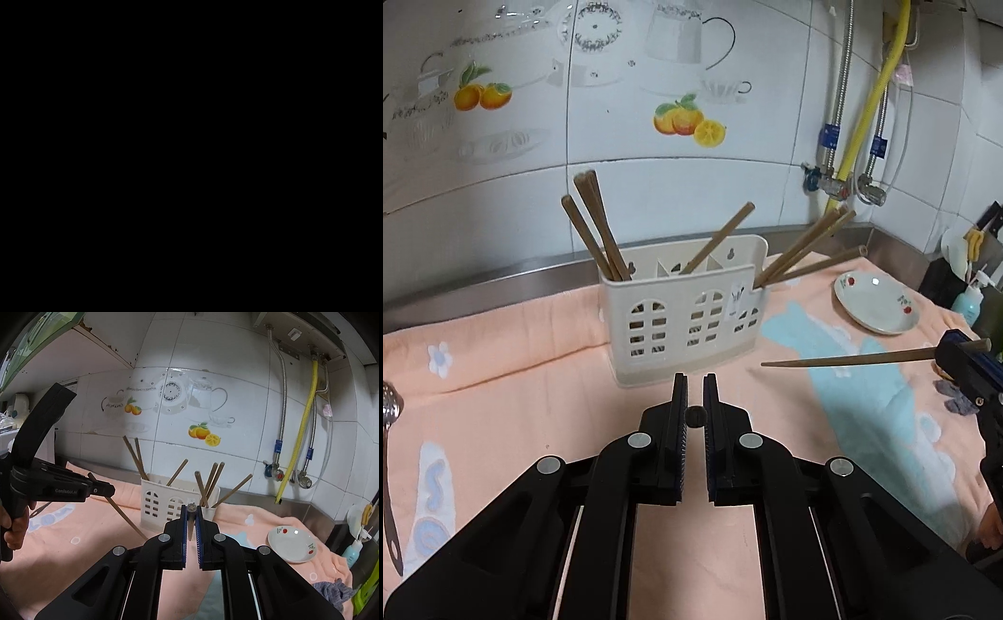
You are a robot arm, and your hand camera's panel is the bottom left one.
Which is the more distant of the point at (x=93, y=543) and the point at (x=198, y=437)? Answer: I think the point at (x=198, y=437).
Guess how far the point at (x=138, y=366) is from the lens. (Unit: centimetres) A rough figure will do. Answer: 38 cm or so.
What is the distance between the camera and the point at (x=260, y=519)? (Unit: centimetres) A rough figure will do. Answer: Roughly 44 cm.
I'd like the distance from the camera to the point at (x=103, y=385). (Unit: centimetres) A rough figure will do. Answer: The depth is 40 cm.
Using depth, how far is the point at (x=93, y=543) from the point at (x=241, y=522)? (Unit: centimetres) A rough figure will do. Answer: About 45 cm.
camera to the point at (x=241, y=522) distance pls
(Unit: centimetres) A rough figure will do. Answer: 45 cm.
